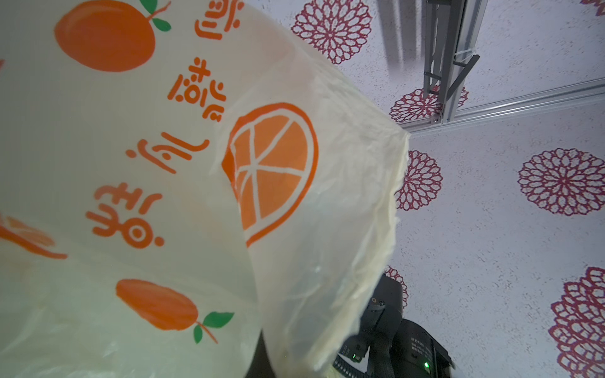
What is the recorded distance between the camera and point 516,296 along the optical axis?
0.567m

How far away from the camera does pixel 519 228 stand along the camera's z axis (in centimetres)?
59.1

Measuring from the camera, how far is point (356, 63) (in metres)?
0.527

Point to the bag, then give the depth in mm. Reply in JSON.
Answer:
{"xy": [164, 164], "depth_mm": 129}

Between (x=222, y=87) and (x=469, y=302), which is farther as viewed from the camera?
(x=469, y=302)

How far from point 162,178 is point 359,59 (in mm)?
541

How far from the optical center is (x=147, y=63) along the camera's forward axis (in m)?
0.127

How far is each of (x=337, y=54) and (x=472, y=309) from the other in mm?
751

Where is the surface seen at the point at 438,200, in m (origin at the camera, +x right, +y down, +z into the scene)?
(0.502, 0.040, 0.699)

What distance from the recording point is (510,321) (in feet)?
1.849

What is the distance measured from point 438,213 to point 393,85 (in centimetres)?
41.0

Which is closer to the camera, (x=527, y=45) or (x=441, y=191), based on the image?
(x=527, y=45)

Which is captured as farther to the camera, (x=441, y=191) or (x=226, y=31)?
(x=441, y=191)

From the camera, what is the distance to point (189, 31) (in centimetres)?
12.7

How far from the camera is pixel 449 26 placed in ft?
0.984

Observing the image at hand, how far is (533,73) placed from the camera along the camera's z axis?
0.537 m

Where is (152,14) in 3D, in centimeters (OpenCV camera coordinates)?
(-7.9, -9.5, 12.5)

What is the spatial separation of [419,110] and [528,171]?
1.092 feet
